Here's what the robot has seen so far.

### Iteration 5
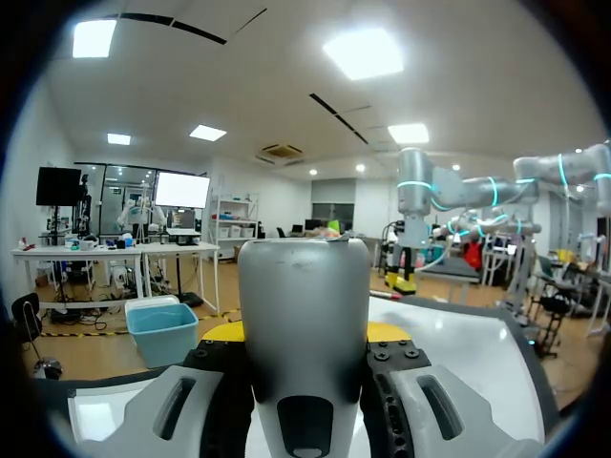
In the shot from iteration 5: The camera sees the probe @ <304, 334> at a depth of 0.2 ft.
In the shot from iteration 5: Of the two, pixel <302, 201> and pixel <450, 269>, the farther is pixel <302, 201>.

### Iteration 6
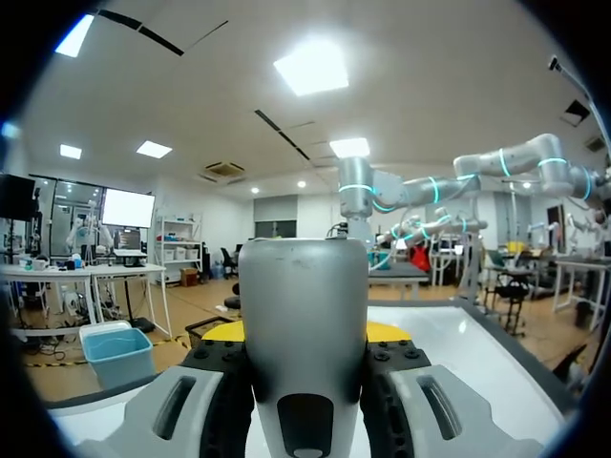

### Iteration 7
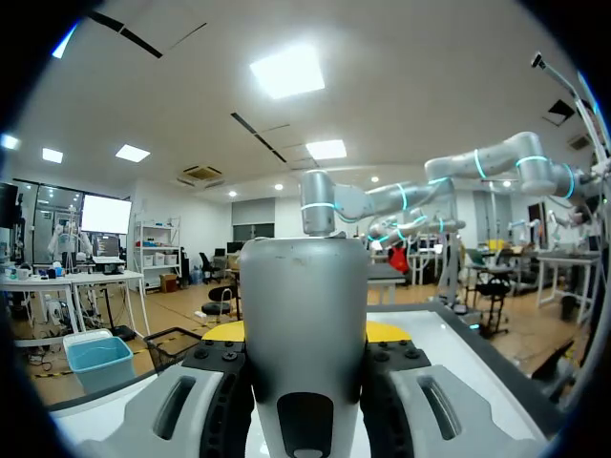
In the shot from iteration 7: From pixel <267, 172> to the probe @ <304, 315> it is 14.3 ft.

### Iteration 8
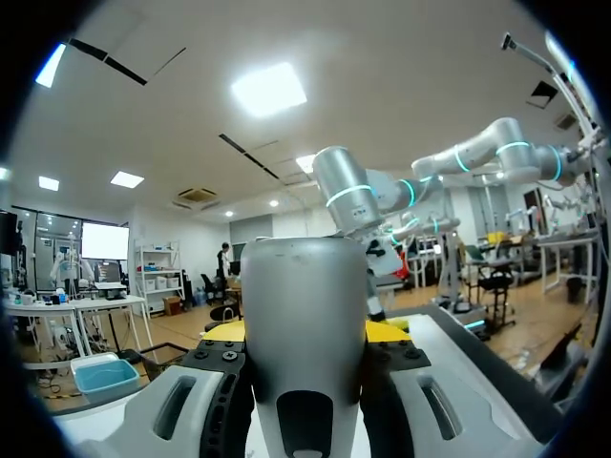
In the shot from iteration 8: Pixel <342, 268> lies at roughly 0.2 ft from the camera.
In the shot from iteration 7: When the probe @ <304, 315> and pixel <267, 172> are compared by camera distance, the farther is pixel <267, 172>.
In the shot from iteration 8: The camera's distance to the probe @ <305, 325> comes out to 0.2 ft.
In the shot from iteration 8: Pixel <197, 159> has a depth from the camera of 8.4 ft.
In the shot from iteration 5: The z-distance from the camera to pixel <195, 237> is 6.2 ft.
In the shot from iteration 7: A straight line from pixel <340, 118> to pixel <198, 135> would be 6.7 ft long.
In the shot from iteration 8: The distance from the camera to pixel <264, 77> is 4.4 ft.
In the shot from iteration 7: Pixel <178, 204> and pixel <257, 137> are 10.4 ft apart.
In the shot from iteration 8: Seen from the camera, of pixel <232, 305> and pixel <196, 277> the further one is pixel <196, 277>.
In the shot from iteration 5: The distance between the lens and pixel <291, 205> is 19.8 ft.
